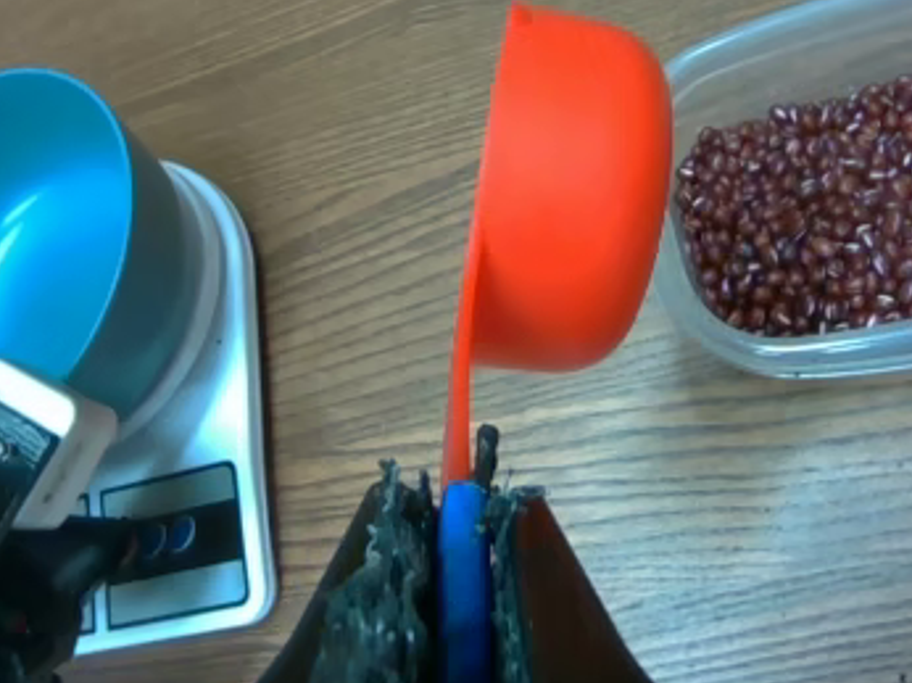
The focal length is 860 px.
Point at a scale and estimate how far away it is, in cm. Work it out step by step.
Position in the image: (183, 473)
Opposite edges: (176, 637), (192, 173)
Size in pixels = sqrt((192 - 176)^2 + (637 - 173)^2) = 464 px
Actual size: about 20.0 cm
Distance = focal length * actual size / size in pixels = 860 * 20.0 / 464 = 37.1 cm
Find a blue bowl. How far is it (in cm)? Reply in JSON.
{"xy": [1, 251], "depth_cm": 40.4}
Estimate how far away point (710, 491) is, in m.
0.307
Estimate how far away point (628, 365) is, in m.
0.333
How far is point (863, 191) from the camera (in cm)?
28.3
